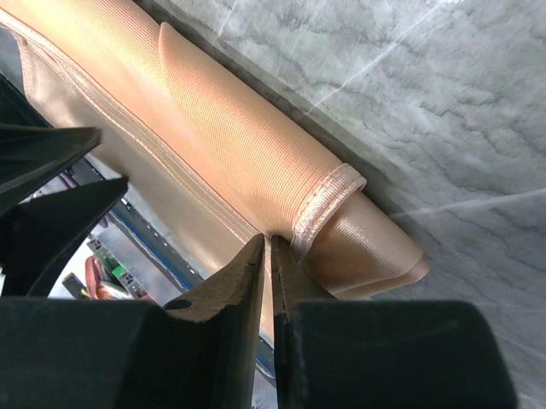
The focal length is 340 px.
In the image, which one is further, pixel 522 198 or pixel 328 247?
pixel 328 247

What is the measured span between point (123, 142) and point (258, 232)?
118 mm

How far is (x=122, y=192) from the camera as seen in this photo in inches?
9.57

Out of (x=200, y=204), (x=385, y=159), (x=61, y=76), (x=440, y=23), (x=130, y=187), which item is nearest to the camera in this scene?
(x=440, y=23)

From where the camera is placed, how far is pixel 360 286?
0.402 feet

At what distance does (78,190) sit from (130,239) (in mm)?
190

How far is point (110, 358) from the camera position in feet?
0.114

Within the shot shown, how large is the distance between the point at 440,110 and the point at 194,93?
75 mm

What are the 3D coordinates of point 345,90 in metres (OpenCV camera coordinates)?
(0.016, -0.028, 0.083)

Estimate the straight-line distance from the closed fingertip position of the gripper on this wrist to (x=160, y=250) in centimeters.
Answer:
23.9

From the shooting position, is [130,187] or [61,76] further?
[130,187]

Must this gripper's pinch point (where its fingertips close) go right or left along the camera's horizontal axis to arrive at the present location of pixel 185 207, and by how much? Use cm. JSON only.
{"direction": "left", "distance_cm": 5.3}

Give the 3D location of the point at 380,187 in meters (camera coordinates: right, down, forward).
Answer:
(0.028, -0.004, 0.094)

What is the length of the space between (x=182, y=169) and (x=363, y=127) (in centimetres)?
10.8

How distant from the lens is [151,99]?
137mm

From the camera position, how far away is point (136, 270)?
627mm

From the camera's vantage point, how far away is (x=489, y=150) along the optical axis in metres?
0.068

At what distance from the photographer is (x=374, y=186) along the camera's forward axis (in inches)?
3.77

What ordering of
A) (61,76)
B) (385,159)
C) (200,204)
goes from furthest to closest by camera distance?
1. (61,76)
2. (200,204)
3. (385,159)

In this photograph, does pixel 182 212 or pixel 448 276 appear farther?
pixel 182 212

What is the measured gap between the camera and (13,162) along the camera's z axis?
17.9 cm

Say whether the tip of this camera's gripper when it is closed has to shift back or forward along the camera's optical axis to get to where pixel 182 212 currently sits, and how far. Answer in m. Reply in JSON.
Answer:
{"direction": "forward", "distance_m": 0.070}

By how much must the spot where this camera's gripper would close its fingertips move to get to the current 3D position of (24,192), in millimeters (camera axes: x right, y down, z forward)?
(-129, -24, 25)

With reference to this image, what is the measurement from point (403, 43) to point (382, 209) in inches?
1.88

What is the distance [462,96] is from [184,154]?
0.388 feet

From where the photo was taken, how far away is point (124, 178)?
9.84 inches

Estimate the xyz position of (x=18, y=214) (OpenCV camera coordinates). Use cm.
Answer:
(-18.0, 0.8, 22.9)
